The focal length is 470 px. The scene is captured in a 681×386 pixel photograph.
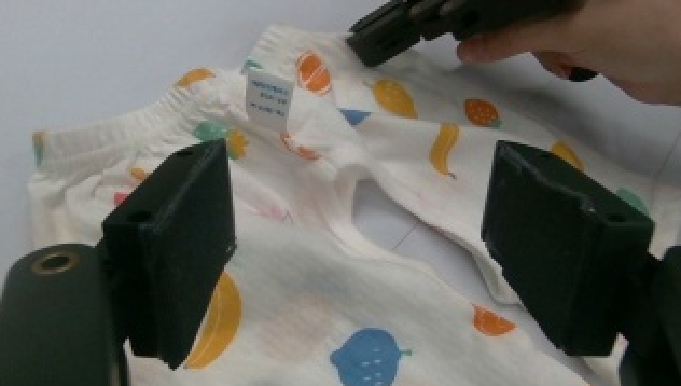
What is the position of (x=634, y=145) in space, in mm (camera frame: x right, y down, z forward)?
(196, -31, 320)

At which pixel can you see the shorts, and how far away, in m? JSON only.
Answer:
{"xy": [332, 318], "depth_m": 0.201}

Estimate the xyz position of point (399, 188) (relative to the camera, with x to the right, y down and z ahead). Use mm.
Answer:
(32, -2, 253)

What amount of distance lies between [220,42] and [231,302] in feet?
0.56

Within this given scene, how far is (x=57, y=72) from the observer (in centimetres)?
24.5

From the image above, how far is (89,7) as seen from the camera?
28.0 centimetres

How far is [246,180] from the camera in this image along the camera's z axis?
0.23 m

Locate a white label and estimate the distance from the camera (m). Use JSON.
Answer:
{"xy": [268, 95], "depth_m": 0.230}

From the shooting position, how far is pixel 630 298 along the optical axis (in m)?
0.08

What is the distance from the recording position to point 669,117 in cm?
34.7

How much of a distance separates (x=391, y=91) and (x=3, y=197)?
0.700 ft

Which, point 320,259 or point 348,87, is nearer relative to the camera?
point 320,259

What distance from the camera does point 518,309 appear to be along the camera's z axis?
0.23 m

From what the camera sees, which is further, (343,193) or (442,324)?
(343,193)

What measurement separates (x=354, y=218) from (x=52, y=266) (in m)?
0.17

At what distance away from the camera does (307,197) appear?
0.771ft

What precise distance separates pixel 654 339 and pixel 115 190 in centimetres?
20.7

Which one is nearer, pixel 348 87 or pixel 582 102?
pixel 348 87

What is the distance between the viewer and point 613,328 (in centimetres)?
8.6
